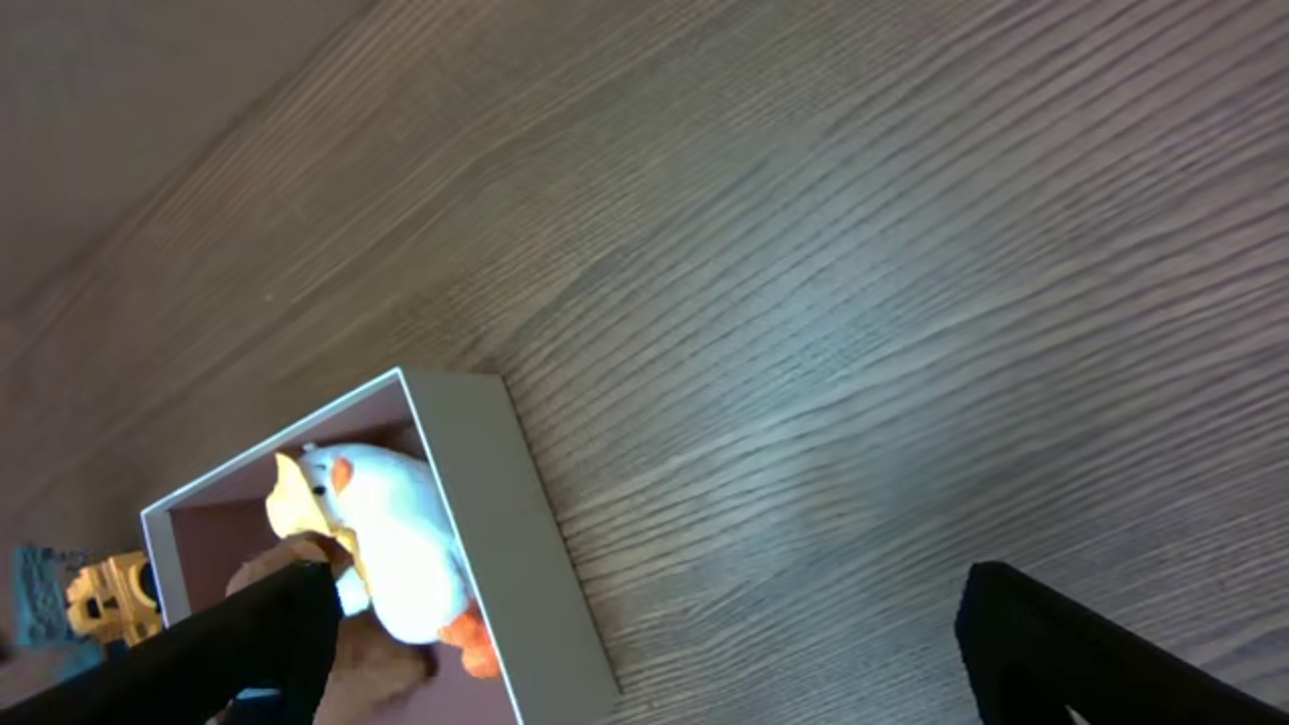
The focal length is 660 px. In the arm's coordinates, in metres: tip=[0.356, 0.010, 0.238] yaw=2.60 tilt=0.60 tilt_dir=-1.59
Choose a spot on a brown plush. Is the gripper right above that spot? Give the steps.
Brown plush: at (383, 665)
Spot straight below the gripper: (798, 468)
Gap right in the image ≈ -0.222 m
Gap up in the image ≈ -0.112 m
Image right, in the arm's axes = (cos(yaw), sin(yaw)) = (cos(2.60), sin(2.60)) = (-0.857, 0.516)
Image up, in the arm's axes = (-sin(yaw), cos(yaw)) = (-0.516, -0.857)
Move = gap right * image right + gap up * image up = -0.222 * (-0.857, 0.516) + (-0.112) * (-0.516, -0.857) = (0.248, -0.019) m
New position = tip + move = (0.356, 0.010) + (0.248, -0.019) = (0.604, -0.009) m
Length of the move = sqrt(0.248^2 + (-0.019)^2) = 0.249 m
Lined up (within 0.02 m)? 0.249 >= 0.02, so no
